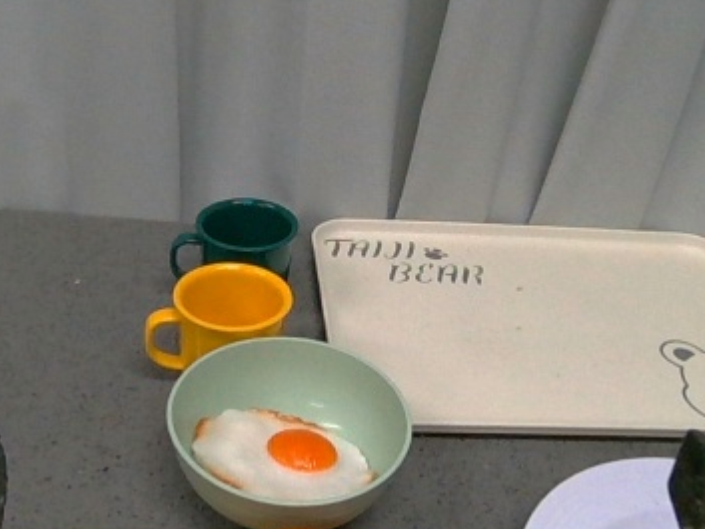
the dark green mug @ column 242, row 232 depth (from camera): 616 millimetres
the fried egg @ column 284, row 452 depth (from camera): 447 millimetres
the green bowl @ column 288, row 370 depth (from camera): 490 millimetres
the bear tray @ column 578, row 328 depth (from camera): 643 millimetres
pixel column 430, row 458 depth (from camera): 501 millimetres
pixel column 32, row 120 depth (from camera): 669 millimetres
